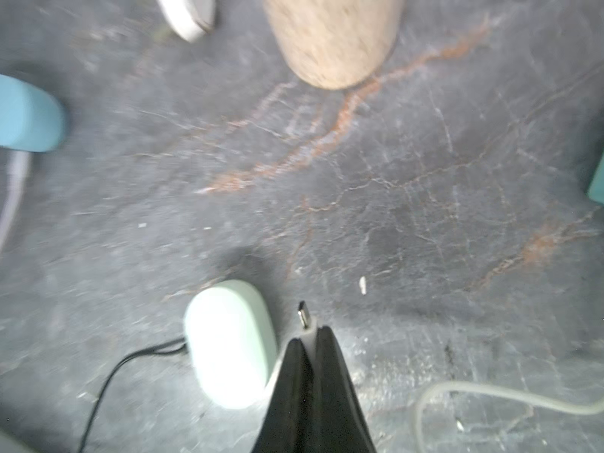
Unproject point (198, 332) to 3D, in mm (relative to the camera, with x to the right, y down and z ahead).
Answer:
(-54, 52, 135)

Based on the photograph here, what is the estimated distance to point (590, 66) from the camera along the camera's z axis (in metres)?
0.15

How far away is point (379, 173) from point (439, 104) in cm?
5.7

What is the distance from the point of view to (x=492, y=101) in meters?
0.16

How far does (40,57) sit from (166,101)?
0.11 m

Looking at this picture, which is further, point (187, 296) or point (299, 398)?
point (187, 296)

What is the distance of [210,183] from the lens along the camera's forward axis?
0.17 metres

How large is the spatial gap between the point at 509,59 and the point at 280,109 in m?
0.15

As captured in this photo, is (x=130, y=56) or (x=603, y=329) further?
(x=130, y=56)

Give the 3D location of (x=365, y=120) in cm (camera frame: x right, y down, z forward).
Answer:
(4.1, -6.4, 16.4)

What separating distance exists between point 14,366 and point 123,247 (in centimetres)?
9.3

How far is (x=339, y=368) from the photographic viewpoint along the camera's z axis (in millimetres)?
71

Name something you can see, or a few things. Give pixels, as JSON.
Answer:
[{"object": "small charging plug", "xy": [303, 313]}]

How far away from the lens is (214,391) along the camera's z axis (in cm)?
13.7

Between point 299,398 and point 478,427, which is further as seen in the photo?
point 478,427

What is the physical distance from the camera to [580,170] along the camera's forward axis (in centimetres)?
14.8

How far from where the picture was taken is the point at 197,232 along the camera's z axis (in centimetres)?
16.5

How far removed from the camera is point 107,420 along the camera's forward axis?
154 mm
